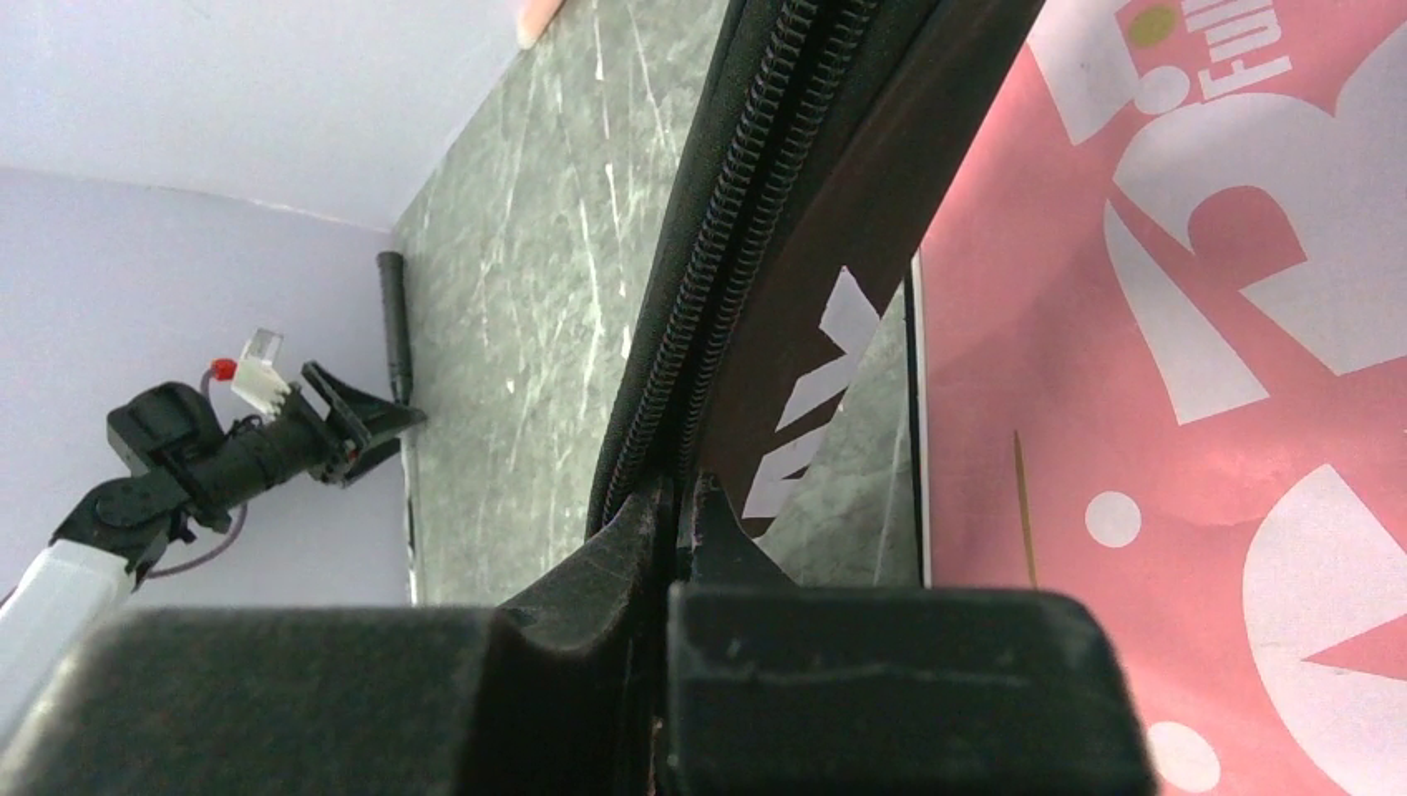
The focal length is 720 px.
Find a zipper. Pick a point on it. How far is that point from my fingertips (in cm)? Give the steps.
Where the fingertips would meet: pixel (688, 485), depth ≈ 14.9 cm
Zipper: pixel (769, 133), depth ≈ 9.9 cm
Forward = object depth − fingertip depth = 9.9 − 14.9 = -5.0 cm
Right of the fingertips ≈ 1.3 cm
Down from the fingertips ≈ -5.5 cm
Straight-line distance = √(forward² + right² + down²) = √((-5.0)² + 1.3² + (-5.5)²) = 7.5 cm
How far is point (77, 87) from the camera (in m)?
0.588
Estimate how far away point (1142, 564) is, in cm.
19.5
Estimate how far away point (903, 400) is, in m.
0.288
